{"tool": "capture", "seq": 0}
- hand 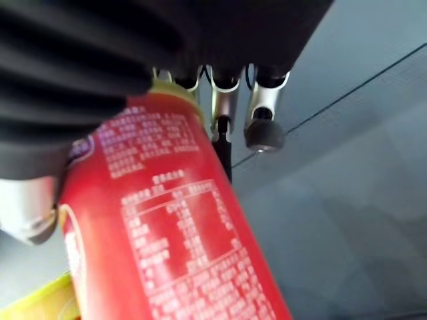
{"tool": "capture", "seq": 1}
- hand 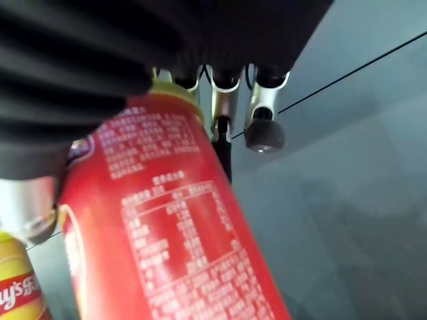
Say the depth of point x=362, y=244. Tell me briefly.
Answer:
About 17.9 centimeters from the camera.
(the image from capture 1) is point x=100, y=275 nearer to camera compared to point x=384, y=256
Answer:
yes
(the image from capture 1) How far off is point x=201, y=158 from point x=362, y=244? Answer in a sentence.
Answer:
The distance is about 18.2 centimeters.
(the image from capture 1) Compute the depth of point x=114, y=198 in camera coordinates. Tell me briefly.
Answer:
Roughly 6.4 centimeters from the viewpoint.
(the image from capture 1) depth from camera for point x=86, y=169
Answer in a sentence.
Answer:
Point x=86, y=169 sits about 6.8 centimeters away.
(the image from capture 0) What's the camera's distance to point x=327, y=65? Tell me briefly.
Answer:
Around 19.6 centimeters.
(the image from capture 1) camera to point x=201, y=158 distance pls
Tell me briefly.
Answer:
About 7.7 centimeters from the camera.
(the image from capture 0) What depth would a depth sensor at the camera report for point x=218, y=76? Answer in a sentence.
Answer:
The depth is 12.0 centimeters.
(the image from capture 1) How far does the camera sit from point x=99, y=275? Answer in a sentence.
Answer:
It's 6.0 centimeters away.
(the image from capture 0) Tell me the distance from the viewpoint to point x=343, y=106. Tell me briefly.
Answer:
Roughly 19.5 centimeters from the viewpoint.
